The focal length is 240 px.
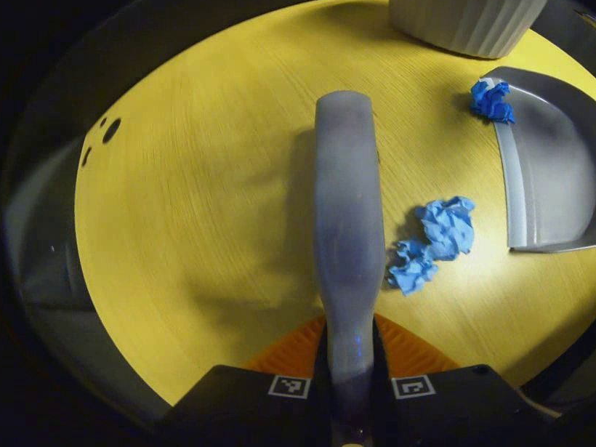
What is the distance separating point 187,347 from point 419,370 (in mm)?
211

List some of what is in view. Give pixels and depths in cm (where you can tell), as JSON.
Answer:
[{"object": "light blue paper wad", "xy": [437, 239]}, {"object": "dark blue wad", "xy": [490, 101]}, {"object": "grey broom", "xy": [349, 218]}, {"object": "yellow table", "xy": [199, 203], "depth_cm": 18.8}]

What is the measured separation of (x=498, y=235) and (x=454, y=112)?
132 millimetres

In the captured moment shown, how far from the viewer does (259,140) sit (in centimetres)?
18.1

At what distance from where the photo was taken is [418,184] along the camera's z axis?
0.503 ft

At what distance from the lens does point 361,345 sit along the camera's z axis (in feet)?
0.28

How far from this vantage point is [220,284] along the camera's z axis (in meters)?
0.18

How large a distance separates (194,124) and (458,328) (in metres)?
0.32

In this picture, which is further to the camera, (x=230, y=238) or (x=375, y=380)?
(x=230, y=238)

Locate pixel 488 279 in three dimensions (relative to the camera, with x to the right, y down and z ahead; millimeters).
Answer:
(148, 54, 134)

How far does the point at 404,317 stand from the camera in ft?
0.48

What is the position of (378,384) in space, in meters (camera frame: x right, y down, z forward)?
(0.027, 0.075, 0.069)

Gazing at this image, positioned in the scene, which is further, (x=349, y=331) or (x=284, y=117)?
(x=284, y=117)

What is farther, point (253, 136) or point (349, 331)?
point (253, 136)

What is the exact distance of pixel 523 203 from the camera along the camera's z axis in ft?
0.43

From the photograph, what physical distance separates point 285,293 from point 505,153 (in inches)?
9.19

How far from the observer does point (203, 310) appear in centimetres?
18.0

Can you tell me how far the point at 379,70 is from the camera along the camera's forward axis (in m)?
0.17
